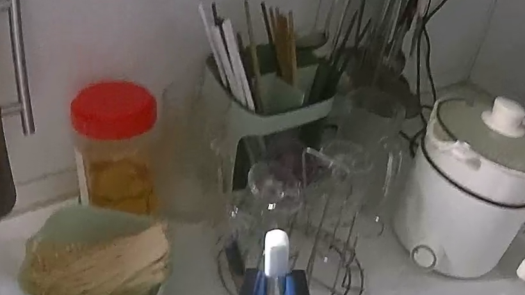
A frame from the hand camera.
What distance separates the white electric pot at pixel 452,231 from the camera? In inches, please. Its depth is about 21.7 in.
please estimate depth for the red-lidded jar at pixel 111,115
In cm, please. Approximately 45.4 cm.
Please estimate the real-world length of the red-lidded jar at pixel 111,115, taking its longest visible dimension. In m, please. 0.140 m end to end.
